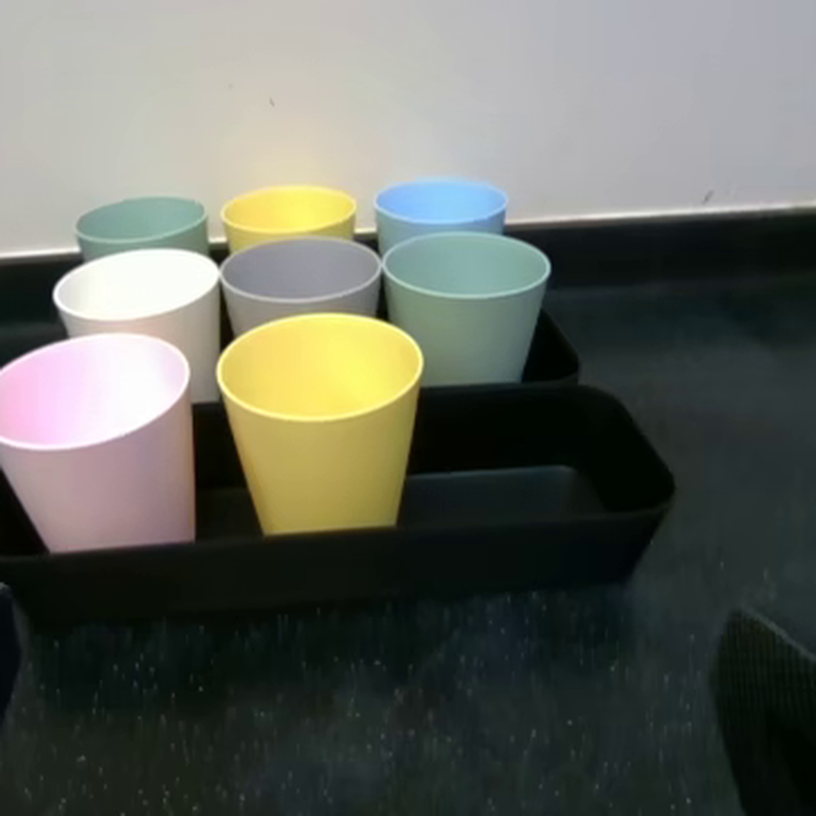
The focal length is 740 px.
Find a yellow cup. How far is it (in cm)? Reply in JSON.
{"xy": [320, 372], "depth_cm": 31.9}
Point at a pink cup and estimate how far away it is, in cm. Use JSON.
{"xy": [82, 409], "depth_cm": 30.5}
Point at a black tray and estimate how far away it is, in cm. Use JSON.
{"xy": [540, 483], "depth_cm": 34.8}
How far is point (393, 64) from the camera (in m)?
0.459
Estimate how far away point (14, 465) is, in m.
0.255
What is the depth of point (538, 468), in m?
0.357
